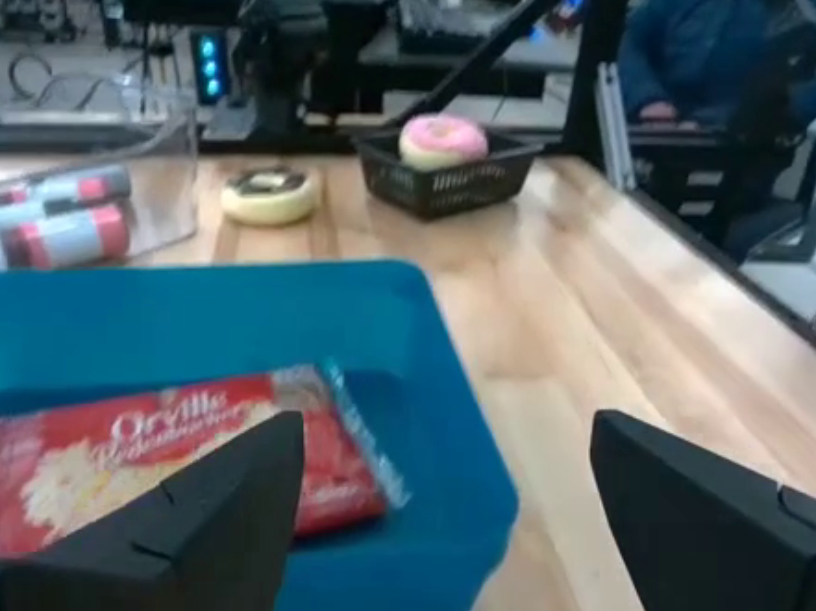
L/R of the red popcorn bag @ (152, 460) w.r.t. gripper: left
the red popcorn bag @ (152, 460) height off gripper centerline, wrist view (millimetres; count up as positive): -88
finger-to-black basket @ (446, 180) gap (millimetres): 446
